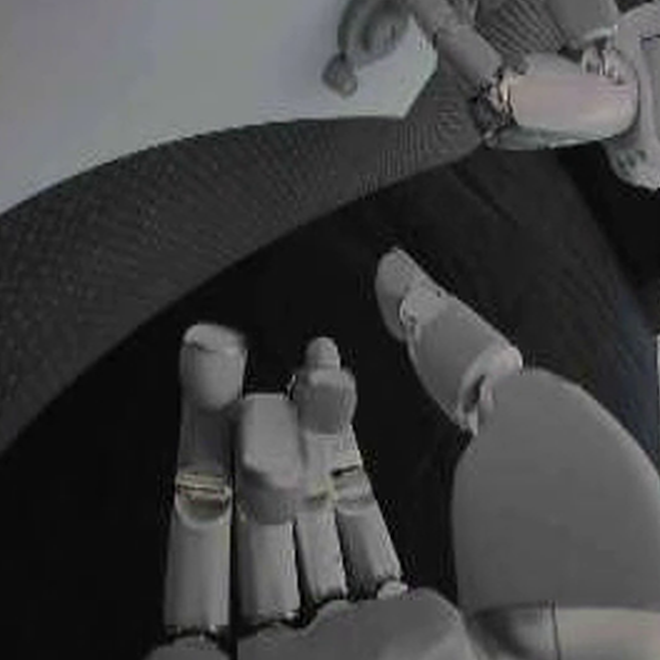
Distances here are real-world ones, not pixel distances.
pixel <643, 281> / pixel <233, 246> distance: 3196 millimeters
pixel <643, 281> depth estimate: 2028 millimeters
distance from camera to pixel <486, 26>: 316 millimeters
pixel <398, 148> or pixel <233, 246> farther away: Pixel <398, 148>
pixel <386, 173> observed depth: 484 millimeters
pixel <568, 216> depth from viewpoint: 1804 millimeters
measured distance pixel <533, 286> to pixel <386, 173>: 1133 millimeters
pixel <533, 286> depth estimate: 1290 millimeters
